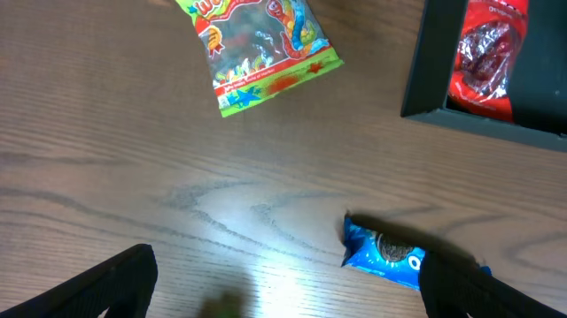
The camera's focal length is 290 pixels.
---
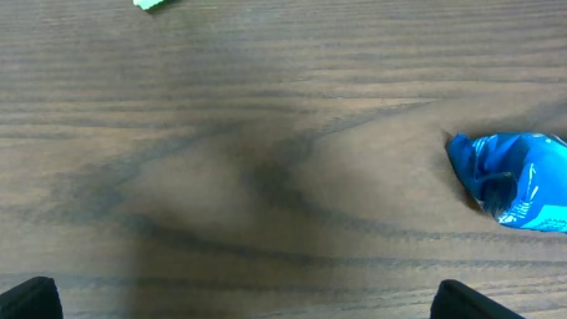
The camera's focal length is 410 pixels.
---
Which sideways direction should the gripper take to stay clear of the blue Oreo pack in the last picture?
left
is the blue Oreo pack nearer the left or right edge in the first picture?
right
